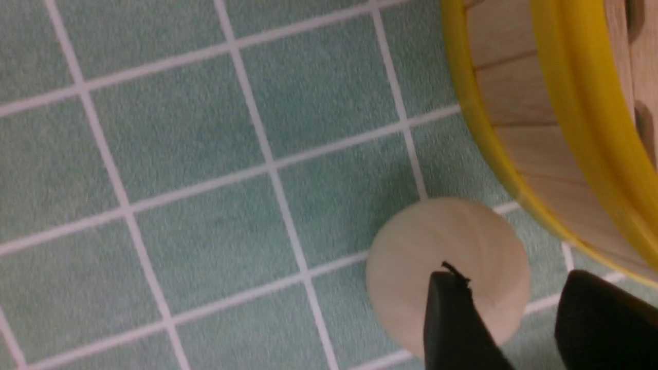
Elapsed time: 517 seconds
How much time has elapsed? 517 seconds
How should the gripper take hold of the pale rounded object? Close the fingers gently around its sides, in case it is soft or fragile.
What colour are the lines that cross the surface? The lines are white or very pale pink.
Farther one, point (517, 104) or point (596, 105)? Point (517, 104) lies farther out.
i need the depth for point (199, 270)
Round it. Somewhere near 0.15m.
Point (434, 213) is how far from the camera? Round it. Around 0.14m.
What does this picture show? A close view of a green checked cloth with pale lines, with a pale round object near dark gripper fingers and part of a yellow-rimmed object at the upper right.
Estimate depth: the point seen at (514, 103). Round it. 0.13m or so.
